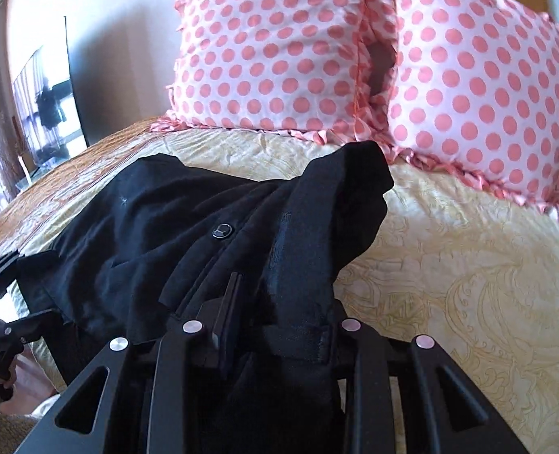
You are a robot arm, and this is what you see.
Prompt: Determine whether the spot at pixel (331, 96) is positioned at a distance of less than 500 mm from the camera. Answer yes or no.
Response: yes

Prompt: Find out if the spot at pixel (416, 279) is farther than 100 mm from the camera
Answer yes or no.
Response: yes

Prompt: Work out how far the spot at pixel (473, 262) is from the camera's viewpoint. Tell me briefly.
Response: Close to 190 mm.

